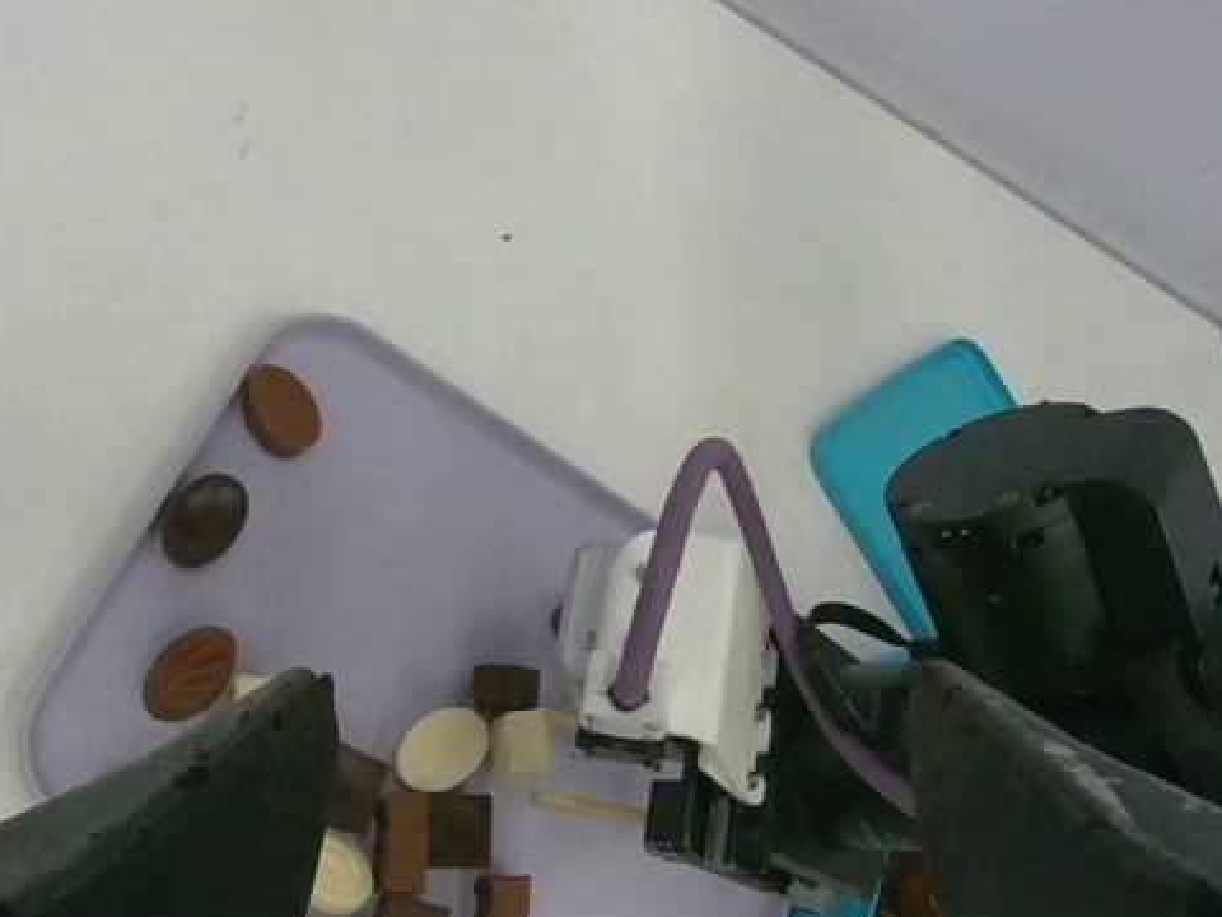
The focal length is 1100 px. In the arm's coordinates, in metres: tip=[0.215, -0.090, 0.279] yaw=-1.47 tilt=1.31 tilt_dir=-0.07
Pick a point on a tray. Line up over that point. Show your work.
Tray: at (403, 510)
Spot straight below the gripper: (180, 866)
Offset right in the image ≈ 0.066 m
Offset up in the image ≈ 0.142 m
Image right, in the arm's axes = (cos(yaw), sin(yaw)) = (cos(-1.47), sin(-1.47)) = (0.101, -0.995)
Image up, in the arm's axes = (-sin(yaw), cos(yaw)) = (0.995, 0.101)
Move = offset right * image right + offset up * image up = 0.066 * (0.101, -0.995) + 0.142 * (0.995, 0.101) = (0.148, -0.051) m
New position = tip + move = (0.215, -0.090) + (0.148, -0.051) = (0.363, -0.141) m
Length of the move = sqrt(0.148^2 + (-0.051)^2) = 0.157 m
Already lined up (within 0.02 m)? 0.157 >= 0.02, so no
